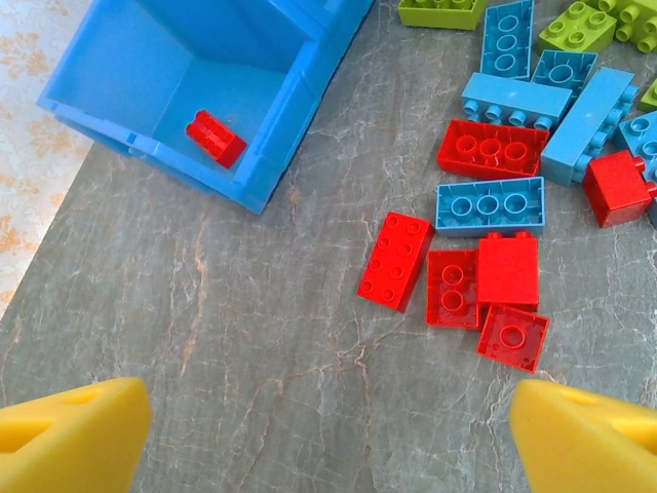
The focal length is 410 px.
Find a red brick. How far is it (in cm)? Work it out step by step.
Pixel: (395, 260)
Opposite edges: (379, 304), (412, 217)
Size in the image = sqrt((412 - 379)**2 + (304 - 217)**2) = 93 px
Actual size ~ 6.4 cm
Distance = focal length * actual size / size in the image = 410 * 6.4 / 93 = 28.2 cm
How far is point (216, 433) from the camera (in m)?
0.322
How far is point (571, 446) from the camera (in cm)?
7.3
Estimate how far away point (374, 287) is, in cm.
27.6
